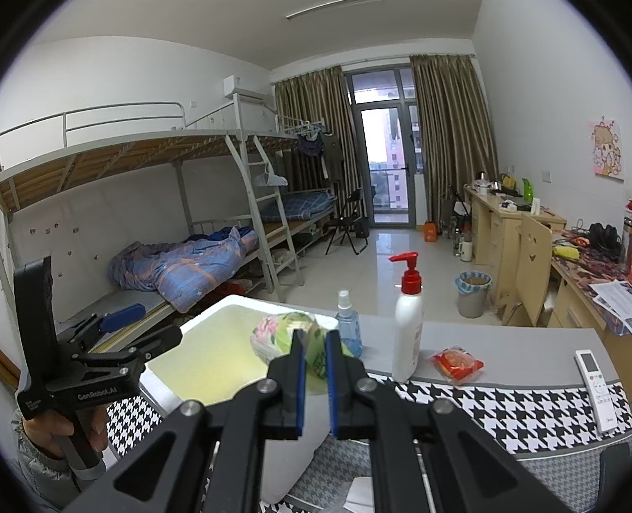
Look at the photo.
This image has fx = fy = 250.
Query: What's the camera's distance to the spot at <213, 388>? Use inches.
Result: 11.4
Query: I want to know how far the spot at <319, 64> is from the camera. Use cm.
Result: 322.7
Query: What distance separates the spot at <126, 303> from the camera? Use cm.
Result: 135.9
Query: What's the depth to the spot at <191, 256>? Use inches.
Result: 59.8
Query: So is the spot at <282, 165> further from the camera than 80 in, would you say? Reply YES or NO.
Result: YES
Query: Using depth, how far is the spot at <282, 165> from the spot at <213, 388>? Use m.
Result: 4.187
